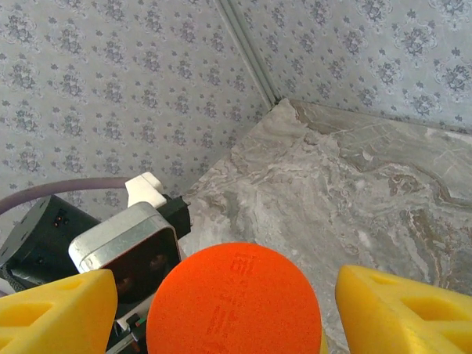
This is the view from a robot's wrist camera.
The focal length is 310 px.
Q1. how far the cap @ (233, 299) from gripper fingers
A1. 0.3 in

